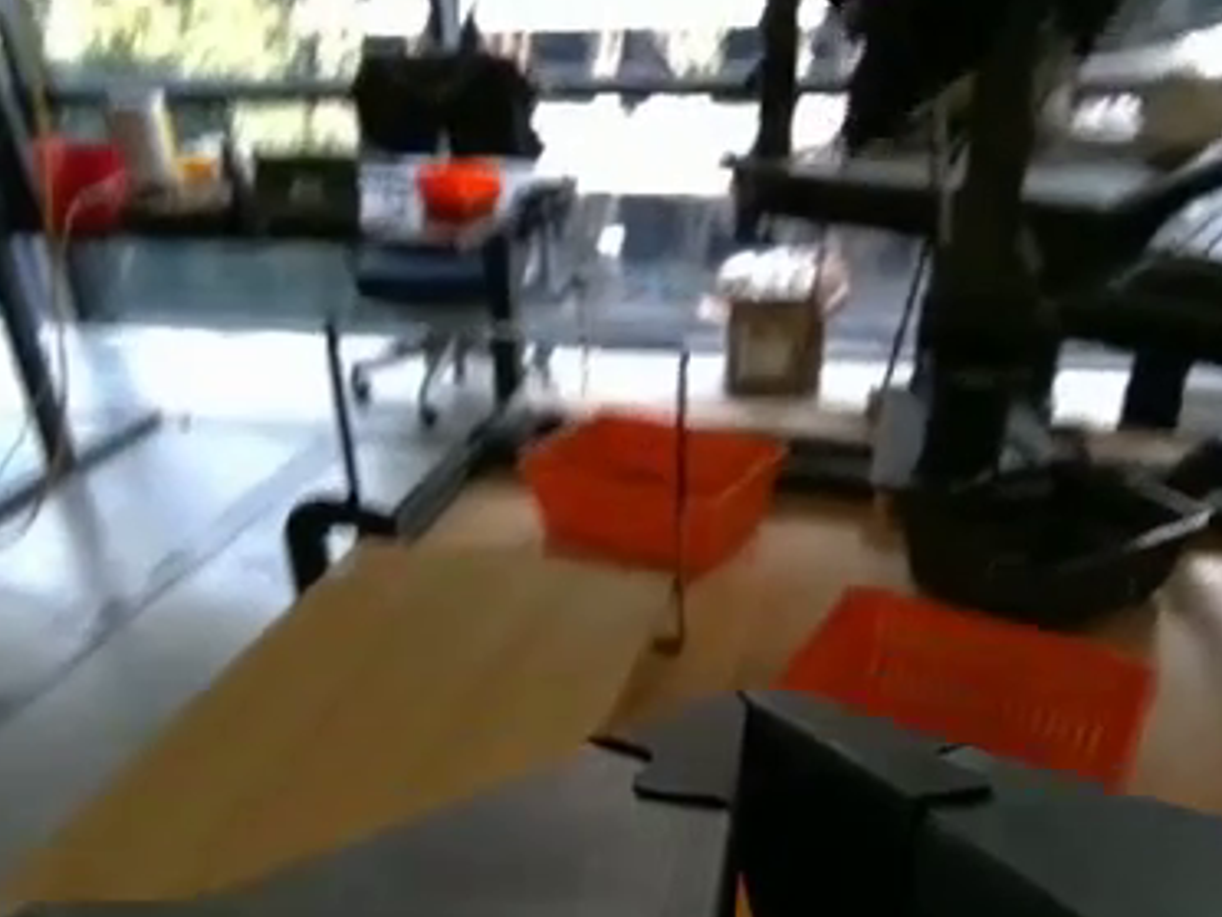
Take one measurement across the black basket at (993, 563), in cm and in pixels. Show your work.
Actual size ≈ 17.7 cm
Opposite edges: (910, 571), (1208, 521)
Size in the image = √((1208 - 910)² + (571 - 521)²) = 302 px
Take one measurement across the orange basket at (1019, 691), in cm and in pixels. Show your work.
Actual size ≈ 15.4 cm
Opposite edges: (817, 632), (1139, 727)
Size in the image = √((1139 - 817)² + (727 - 632)²) = 336 px
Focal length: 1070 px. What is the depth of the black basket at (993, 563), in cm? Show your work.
Distance = focal length · actual size / size in the image = 1070 · 17.7 / 302 = 62.7 cm
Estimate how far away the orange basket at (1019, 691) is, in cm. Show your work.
Distance = focal length · actual size / size in the image = 1070 · 15.4 / 336 = 49.0 cm
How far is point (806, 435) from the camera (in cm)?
85.0
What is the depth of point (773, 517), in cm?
76.1
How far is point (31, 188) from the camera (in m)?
2.546
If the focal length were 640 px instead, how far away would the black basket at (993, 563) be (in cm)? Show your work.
Distance = focal length · actual size / size in the image = 640 · 17.7 / 302 = 37.5 cm
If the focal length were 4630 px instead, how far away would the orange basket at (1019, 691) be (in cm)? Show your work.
Distance = focal length · actual size / size in the image = 4630 · 15.4 / 336 = 212.2 cm
